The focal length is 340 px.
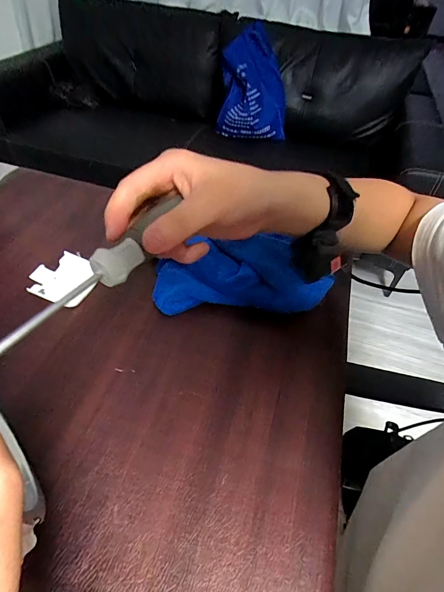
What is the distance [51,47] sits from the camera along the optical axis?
5.092 feet

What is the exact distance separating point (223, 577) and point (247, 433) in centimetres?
10.9

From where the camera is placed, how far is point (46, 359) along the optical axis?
366 mm

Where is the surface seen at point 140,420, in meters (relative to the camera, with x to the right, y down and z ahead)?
(-0.079, 0.120, 0.324)

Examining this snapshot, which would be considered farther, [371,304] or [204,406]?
[371,304]

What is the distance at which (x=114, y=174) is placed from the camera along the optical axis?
1.538 meters

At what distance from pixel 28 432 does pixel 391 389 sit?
1.524 ft

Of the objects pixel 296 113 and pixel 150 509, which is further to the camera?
pixel 296 113

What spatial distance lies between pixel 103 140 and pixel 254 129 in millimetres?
874

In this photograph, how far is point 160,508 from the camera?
276 mm

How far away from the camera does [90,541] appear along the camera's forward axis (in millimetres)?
259

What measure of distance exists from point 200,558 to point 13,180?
59.7 cm

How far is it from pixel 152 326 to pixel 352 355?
1.129 metres

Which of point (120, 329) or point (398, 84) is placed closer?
point (120, 329)

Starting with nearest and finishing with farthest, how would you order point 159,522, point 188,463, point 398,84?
point 159,522, point 188,463, point 398,84

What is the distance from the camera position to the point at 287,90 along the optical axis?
1.301 metres

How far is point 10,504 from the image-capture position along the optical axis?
0.135m

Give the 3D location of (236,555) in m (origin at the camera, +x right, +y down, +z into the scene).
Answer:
(0.011, 0.200, 0.260)

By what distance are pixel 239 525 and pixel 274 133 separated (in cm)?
149.3

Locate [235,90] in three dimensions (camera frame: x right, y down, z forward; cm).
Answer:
(5.2, -78.7, 129.4)

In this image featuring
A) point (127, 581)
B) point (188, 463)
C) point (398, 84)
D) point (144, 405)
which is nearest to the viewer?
point (127, 581)

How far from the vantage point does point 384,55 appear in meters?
1.261

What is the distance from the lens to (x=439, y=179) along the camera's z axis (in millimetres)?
1073
